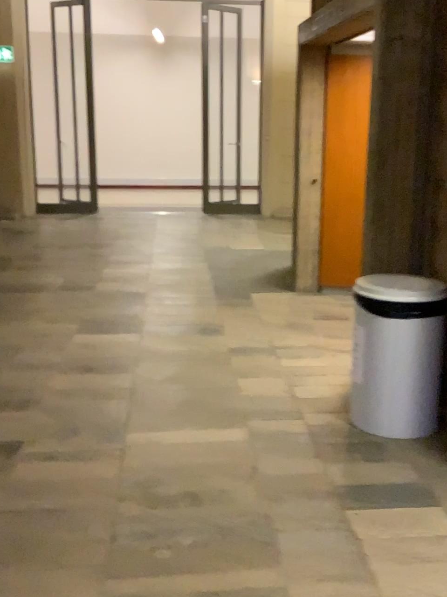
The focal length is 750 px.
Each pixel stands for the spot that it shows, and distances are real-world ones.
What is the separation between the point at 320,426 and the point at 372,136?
152 cm

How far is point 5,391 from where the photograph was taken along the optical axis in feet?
13.7

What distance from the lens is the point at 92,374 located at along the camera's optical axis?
444cm

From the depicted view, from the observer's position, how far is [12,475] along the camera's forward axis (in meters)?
3.25

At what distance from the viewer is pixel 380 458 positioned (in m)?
3.42

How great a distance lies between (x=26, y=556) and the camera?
2.68m

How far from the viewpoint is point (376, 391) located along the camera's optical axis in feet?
11.8

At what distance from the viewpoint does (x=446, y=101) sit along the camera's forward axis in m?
3.70

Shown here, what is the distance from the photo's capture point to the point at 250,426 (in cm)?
376

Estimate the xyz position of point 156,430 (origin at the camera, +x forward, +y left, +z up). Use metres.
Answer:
(3.71, 0.33, -0.64)

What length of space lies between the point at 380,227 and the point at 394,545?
178 centimetres

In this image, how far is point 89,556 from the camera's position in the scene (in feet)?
8.79

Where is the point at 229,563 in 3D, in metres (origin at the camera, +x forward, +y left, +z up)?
(2.64, -0.02, -0.91)

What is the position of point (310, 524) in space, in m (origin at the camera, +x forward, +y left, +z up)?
(2.87, -0.33, -0.86)
